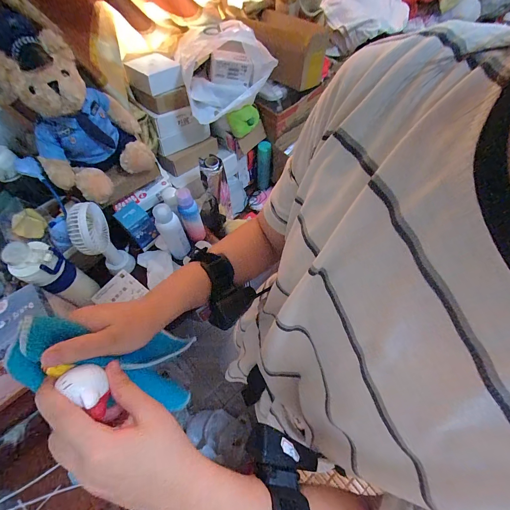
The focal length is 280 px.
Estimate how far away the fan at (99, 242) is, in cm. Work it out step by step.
Opposite edges: (71, 206), (117, 273)
True span ~ 16.9 cm
Span in pixels = sqrt((117 - 71)**2 + (273 - 206)**2) = 81 px
Distance = focal length * true span / span in pixels = 280 * 16.9 / 81 = 58.4 cm
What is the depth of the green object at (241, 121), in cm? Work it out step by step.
Opposite edges: (229, 128), (259, 114)
True span ~ 8.8 cm
Span in pixels = sqrt((259 - 229)**2 + (128 - 114)**2) = 33 px
Distance = focal length * true span / span in pixels = 280 * 8.8 / 33 = 74.7 cm
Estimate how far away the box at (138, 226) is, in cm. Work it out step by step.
Opposite edges: (123, 205), (153, 243)
True span ~ 11.3 cm
Span in pixels = sqrt((153 - 123)**2 + (243 - 205)**2) = 48 px
Distance = focal length * true span / span in pixels = 280 * 11.3 / 48 = 65.9 cm
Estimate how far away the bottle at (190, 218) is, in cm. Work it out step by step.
Opposite edges: (181, 188), (197, 241)
True span ~ 13.0 cm
Span in pixels = sqrt((197 - 181)**2 + (241 - 188)**2) = 55 px
Distance = focal length * true span / span in pixels = 280 * 13.0 / 55 = 66.2 cm
